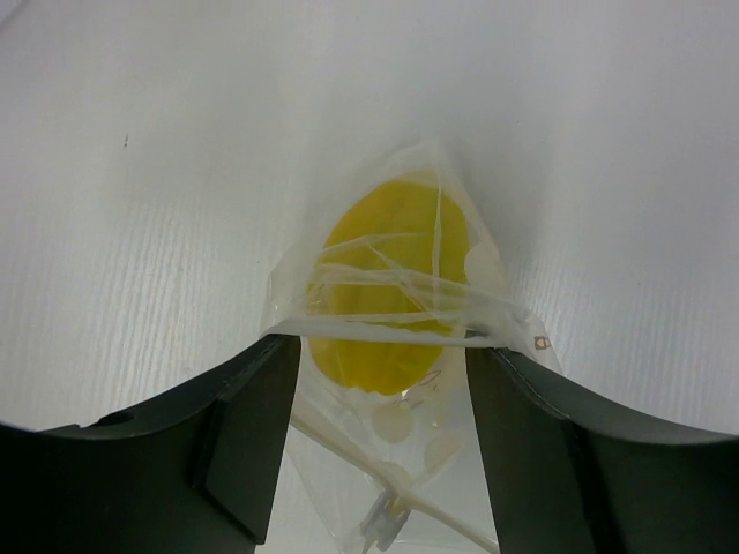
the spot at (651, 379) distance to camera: 8.7 in
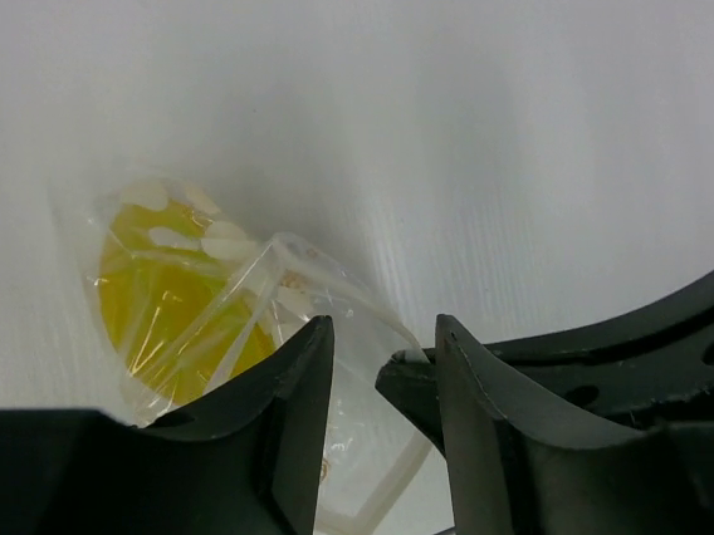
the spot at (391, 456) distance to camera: 10.7 in
